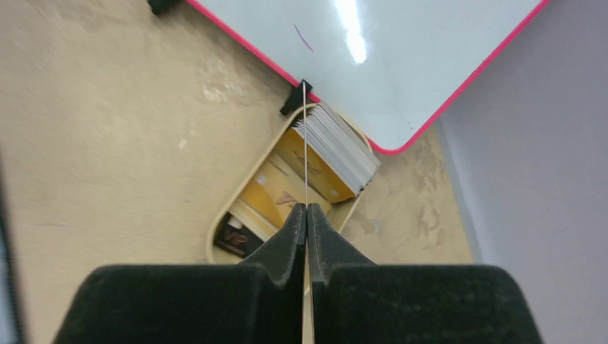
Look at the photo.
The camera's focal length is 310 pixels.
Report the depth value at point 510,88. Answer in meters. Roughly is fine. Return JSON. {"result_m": 0.36}
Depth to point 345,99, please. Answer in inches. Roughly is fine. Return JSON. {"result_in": 12}
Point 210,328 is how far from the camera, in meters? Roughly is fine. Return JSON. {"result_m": 0.03}
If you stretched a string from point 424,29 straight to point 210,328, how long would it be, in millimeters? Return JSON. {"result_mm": 321}
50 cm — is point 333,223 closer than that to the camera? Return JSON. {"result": true}
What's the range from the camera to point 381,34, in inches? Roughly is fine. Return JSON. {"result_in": 11}
